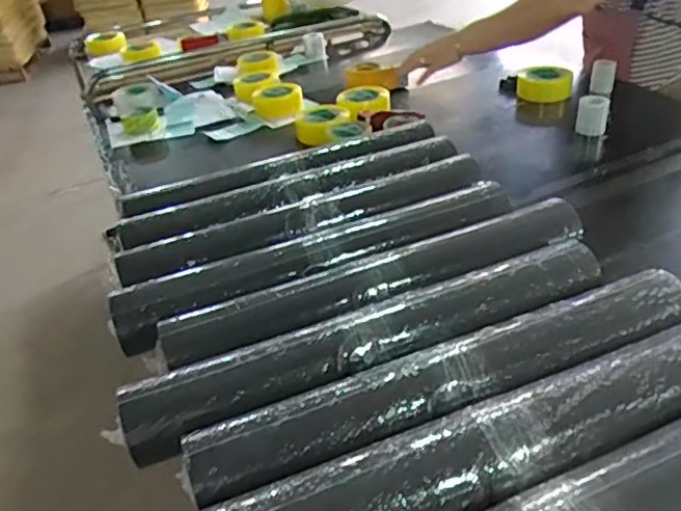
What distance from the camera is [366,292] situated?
751 millimetres

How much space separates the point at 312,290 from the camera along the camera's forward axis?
0.77m

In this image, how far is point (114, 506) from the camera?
54.56 inches

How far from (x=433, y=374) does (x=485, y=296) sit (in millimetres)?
151

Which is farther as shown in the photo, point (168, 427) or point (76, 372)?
point (76, 372)

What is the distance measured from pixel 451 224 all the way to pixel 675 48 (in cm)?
87.9

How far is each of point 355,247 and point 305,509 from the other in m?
0.40

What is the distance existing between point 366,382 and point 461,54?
0.96 m

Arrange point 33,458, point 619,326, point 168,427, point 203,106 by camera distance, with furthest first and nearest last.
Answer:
point 33,458, point 203,106, point 619,326, point 168,427

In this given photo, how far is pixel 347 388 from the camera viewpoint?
0.61 metres

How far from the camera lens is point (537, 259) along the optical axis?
76.0 centimetres

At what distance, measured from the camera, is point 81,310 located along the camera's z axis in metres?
2.03

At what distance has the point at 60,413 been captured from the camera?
1753mm

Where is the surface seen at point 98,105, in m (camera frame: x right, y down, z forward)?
(-0.616, -0.381, 1.502)

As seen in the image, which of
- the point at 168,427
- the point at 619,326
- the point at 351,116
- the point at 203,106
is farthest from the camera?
the point at 203,106

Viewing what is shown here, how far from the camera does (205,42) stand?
1738mm

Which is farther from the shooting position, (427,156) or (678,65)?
(678,65)

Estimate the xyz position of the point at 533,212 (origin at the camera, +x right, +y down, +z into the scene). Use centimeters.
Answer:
(28.0, -6.3, 86.0)

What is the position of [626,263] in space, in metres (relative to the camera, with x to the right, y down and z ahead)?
(0.430, 0.012, 0.889)

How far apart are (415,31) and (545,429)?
1712mm

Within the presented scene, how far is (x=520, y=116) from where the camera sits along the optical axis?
4.616ft

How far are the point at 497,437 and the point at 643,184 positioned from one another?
741mm

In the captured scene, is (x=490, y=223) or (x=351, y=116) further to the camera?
(x=351, y=116)
